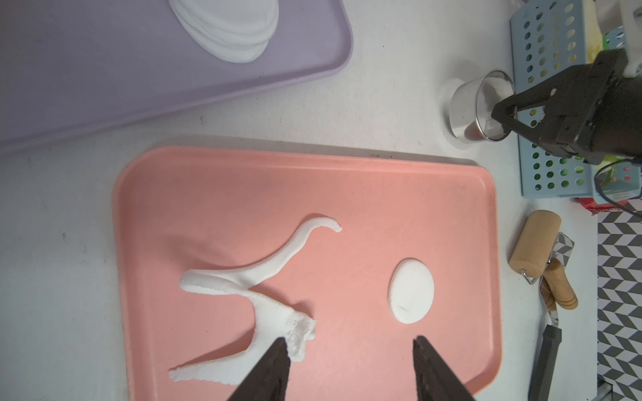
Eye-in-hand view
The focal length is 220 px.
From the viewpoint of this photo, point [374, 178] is 0.238 meters away.
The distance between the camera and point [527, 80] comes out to 0.334 meters.
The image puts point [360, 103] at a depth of 0.234 meters.
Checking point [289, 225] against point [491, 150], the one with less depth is point [289, 225].
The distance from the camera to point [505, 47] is 0.355 meters.
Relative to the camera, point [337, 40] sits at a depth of 0.220 meters.
